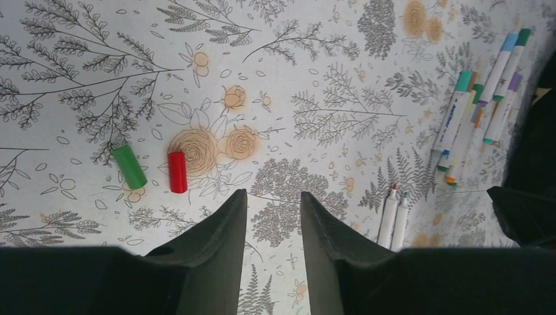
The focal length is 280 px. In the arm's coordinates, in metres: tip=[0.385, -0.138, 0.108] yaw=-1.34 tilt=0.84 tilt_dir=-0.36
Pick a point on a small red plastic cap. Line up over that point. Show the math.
Small red plastic cap: at (176, 157)
Where the gripper would land: (212, 162)
Gap right in the image: about -0.029 m
Gap up in the image: about 0.008 m
Image right, in the arm's axes = (cos(yaw), sin(yaw)) = (cos(-1.34), sin(-1.34)) = (0.229, -0.973)
Image up, in the arm's axes = (-sin(yaw), cos(yaw)) = (0.973, 0.229)
Move = gap right * image right + gap up * image up = -0.029 * (0.229, -0.973) + 0.008 * (0.973, 0.229) = (0.001, 0.030) m
Goal = tip + move = (0.385, -0.138) + (0.001, 0.030) = (0.386, -0.108) m
Length of the move = sqrt(0.001^2 + 0.030^2) = 0.030 m
Lined up already (within 0.02 m)? 0.030 >= 0.02, so no
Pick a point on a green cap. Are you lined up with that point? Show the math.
Green cap: at (124, 155)
Where the gripper would land: (212, 162)
Gap right in the image: about -0.064 m
Gap up in the image: about 0.013 m
Image right, in the arm's axes = (cos(yaw), sin(yaw)) = (cos(-1.34), sin(-1.34)) = (0.229, -0.973)
Image up, in the arm's axes = (-sin(yaw), cos(yaw)) = (0.973, 0.229)
Move = gap right * image right + gap up * image up = -0.064 * (0.229, -0.973) + 0.013 * (0.973, 0.229) = (-0.002, 0.065) m
Goal = tip + move = (0.385, -0.138) + (-0.002, 0.065) = (0.383, -0.073) m
Length of the move = sqrt((-0.002)^2 + 0.065^2) = 0.065 m
Lined up (within 0.02 m)? 0.065 >= 0.02, so no
